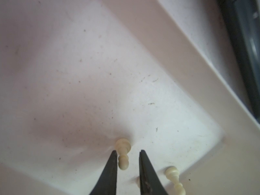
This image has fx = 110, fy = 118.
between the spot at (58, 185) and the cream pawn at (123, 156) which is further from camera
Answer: The spot at (58, 185)
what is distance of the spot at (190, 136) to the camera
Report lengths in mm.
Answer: Around 115 millimeters
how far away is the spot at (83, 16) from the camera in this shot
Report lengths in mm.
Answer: Around 73 millimeters
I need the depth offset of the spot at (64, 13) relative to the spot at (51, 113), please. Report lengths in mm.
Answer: Around -22 millimeters
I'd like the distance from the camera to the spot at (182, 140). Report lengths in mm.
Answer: Around 116 millimeters
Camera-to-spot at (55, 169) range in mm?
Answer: Around 115 millimeters
